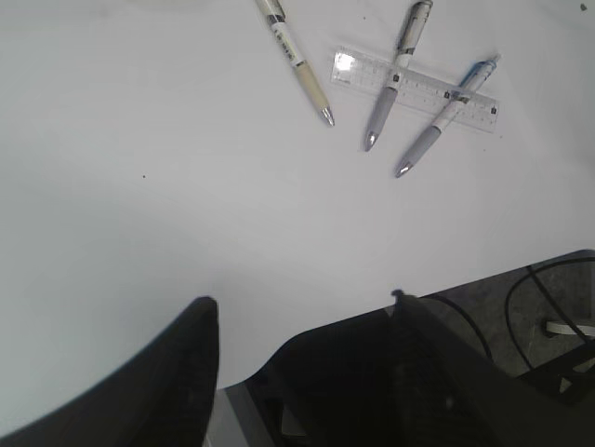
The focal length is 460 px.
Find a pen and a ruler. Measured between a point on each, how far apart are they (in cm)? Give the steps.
Pen: at (482, 70), depth ≈ 40.5 cm
Ruler: at (360, 72), depth ≈ 37.6 cm
Difference in the image plane ≈ 11.1 cm
Depth difference = 40.5 - 37.6 = 2.9 cm
Distance = √(difference in the image plane² + depth difference²) = √(11.1² + 2.9²) = 11.5 cm
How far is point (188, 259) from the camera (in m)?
0.344
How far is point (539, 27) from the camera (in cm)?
43.4
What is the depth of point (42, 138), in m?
0.310
